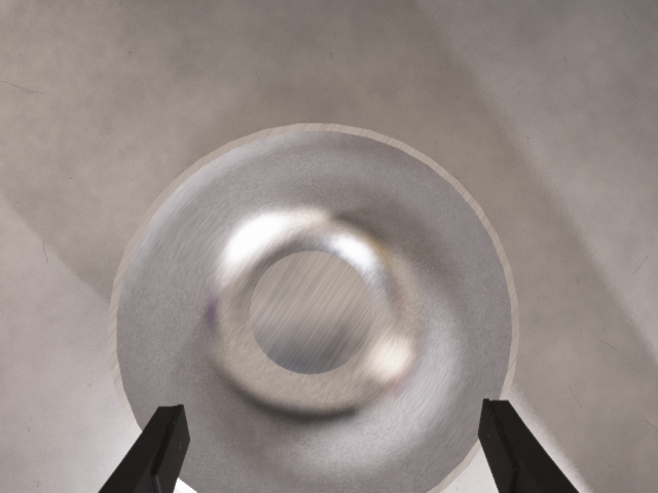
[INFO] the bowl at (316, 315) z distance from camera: 23.9 centimeters
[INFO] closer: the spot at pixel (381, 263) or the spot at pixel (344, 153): The spot at pixel (344, 153)
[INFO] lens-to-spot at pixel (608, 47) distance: 26.7 centimeters
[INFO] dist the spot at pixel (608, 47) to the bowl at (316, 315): 22.1 centimeters
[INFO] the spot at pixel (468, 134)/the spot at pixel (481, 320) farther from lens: The spot at pixel (468, 134)
